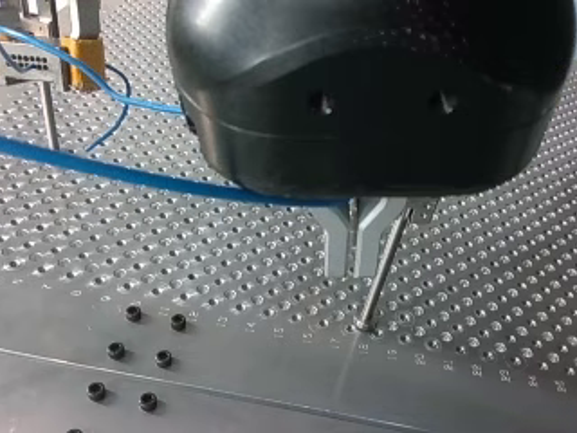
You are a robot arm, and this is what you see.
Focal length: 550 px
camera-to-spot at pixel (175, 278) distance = 16 inches
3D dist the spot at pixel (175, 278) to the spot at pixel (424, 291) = 8 inches
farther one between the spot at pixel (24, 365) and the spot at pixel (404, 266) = The spot at pixel (404, 266)
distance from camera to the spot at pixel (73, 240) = 16 inches
